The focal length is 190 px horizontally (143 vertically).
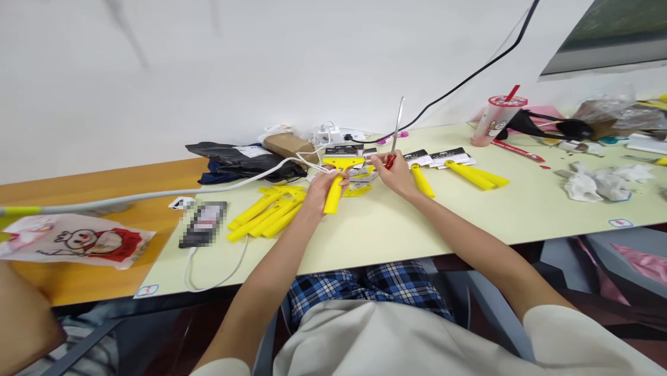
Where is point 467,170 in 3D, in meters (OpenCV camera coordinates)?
(0.374, -0.066, 0.487)

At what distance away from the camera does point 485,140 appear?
1.844ft

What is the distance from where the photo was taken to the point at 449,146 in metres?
0.616

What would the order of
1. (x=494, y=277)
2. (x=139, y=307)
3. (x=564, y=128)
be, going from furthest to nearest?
(x=139, y=307), (x=564, y=128), (x=494, y=277)

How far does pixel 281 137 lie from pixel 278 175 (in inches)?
7.50

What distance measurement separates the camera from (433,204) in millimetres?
380

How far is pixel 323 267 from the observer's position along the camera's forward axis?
1.278 ft

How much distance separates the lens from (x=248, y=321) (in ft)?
1.025

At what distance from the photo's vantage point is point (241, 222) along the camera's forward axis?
0.495 m

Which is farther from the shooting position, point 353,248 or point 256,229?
point 256,229

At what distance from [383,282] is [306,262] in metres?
0.258

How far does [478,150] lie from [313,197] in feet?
1.881

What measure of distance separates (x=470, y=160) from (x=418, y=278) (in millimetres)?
465

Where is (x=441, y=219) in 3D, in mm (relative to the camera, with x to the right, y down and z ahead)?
(223, 85, 365)

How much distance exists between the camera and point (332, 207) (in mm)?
420

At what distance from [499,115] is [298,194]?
24.88 inches

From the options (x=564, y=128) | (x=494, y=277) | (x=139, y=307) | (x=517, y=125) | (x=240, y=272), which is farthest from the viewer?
(x=139, y=307)

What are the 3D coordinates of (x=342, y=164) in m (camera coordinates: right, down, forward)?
(0.022, -0.075, 0.454)

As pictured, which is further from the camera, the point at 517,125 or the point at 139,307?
the point at 139,307

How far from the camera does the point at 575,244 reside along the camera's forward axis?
57.9cm

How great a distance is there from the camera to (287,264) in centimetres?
36.8

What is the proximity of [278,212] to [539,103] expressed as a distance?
1013mm
